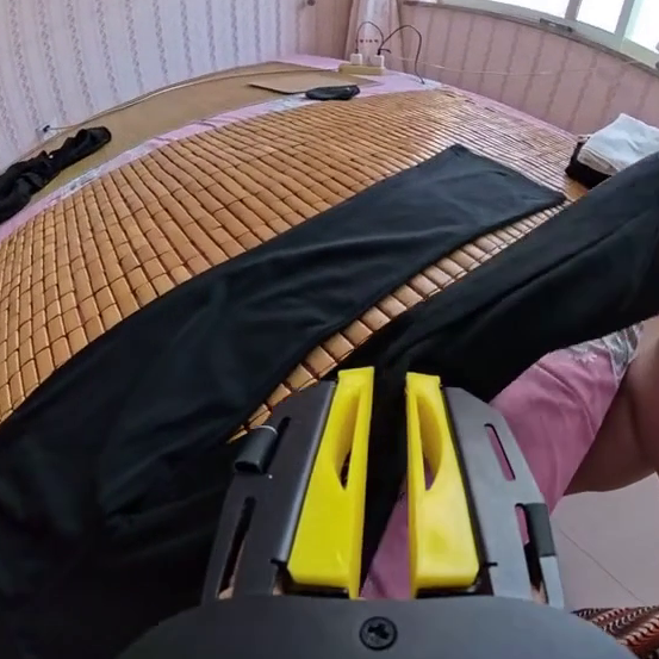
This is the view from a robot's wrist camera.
> Range to the surface at 623,423 (cm)? Reply in plain English.
The range from the camera to the surface at 623,423 is 29 cm.
> Range to the surface at 141,126 (cm)? Reply in plain English.
The range from the camera to the surface at 141,126 is 89 cm.
> Range to the surface at 573,406 (cm)? Reply in plain English.
The range from the camera to the surface at 573,406 is 26 cm.
